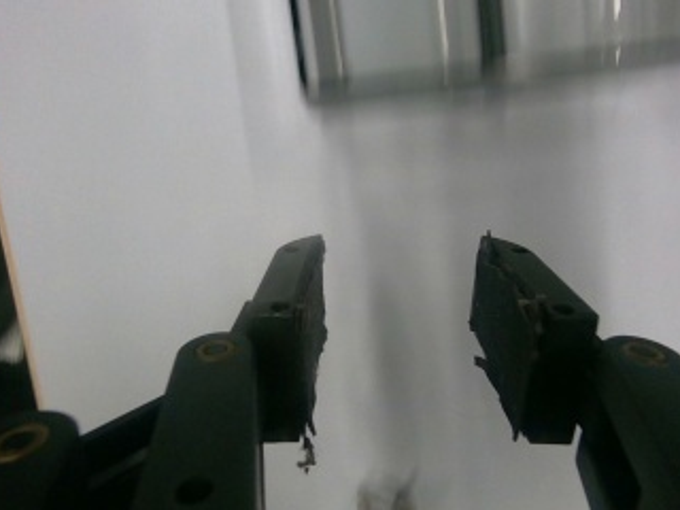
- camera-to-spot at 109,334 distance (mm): 170
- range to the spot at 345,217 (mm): 168
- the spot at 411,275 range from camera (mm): 172
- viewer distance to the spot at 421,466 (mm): 182
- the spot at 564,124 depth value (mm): 167
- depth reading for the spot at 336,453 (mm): 180
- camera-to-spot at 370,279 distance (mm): 171
